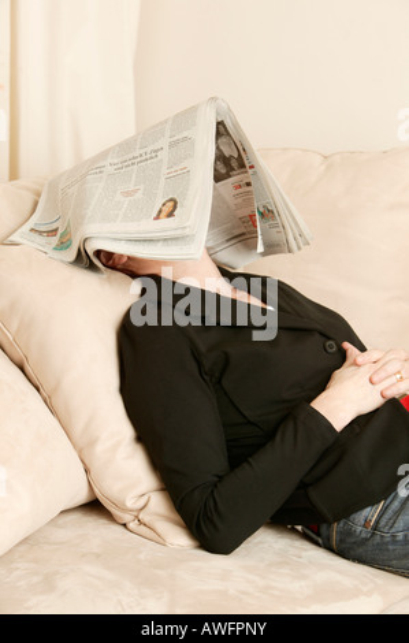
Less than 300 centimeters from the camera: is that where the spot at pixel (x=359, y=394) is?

yep

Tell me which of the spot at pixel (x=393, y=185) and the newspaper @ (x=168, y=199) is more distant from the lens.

The spot at pixel (x=393, y=185) is the more distant one.

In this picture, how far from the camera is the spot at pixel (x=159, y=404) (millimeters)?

That's 1518 millimeters.

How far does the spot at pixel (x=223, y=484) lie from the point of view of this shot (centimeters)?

Estimated at 147.9 centimeters.

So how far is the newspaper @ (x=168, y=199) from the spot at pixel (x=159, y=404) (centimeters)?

They're about 28.5 centimeters apart.

